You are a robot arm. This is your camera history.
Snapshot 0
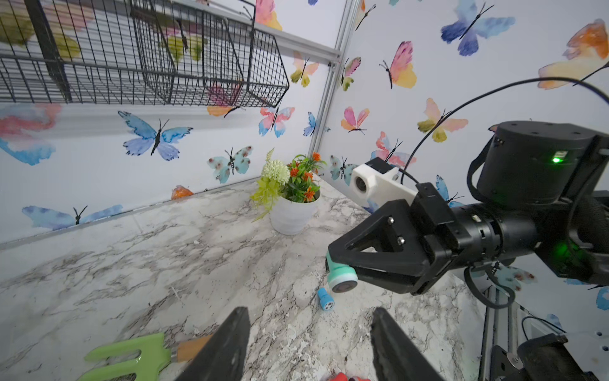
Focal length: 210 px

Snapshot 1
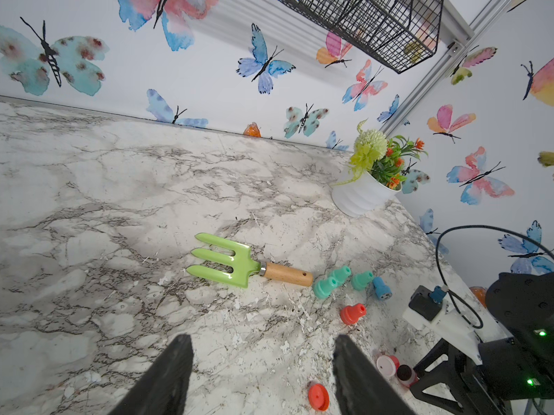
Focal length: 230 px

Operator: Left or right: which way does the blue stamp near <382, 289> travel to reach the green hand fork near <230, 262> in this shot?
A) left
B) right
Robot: A) left
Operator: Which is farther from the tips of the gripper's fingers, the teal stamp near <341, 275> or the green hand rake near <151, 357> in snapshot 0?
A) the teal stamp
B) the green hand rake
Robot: B) the green hand rake
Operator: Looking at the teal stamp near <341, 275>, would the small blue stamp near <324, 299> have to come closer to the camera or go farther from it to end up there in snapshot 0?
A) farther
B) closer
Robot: B) closer
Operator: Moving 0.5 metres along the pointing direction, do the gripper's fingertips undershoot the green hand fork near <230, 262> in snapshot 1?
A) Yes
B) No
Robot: B) No
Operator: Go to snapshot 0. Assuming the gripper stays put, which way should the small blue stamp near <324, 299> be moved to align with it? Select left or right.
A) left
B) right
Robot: A) left
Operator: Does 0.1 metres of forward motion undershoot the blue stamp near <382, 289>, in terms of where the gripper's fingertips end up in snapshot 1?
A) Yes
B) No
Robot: A) Yes
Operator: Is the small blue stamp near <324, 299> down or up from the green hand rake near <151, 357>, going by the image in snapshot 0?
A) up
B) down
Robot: A) up
